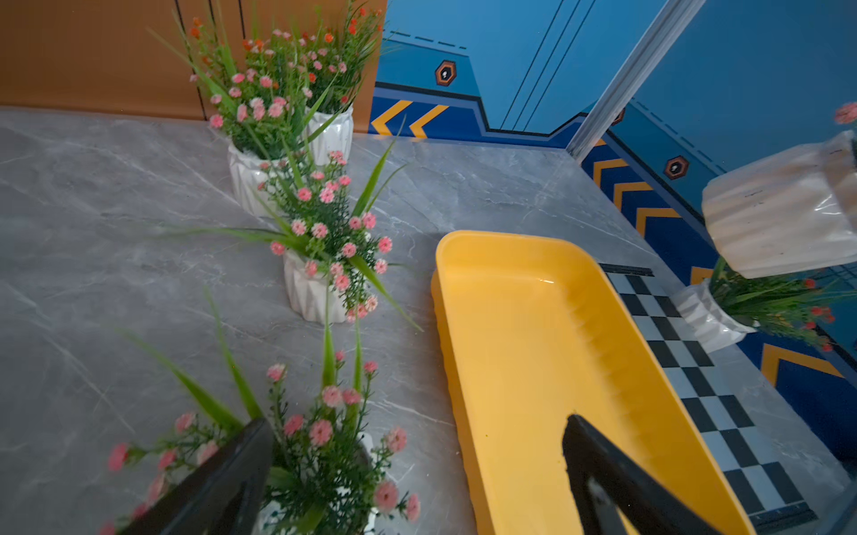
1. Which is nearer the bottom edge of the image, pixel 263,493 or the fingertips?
Pixel 263,493 is closer to the bottom edge than the fingertips.
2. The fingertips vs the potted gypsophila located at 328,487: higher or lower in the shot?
In the shot, the fingertips appear higher than the potted gypsophila located at 328,487.
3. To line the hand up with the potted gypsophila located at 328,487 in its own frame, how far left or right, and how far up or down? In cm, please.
Move the gripper 4.8cm to the left and 8.3cm down.
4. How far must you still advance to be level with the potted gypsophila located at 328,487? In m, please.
It's 0.029m.
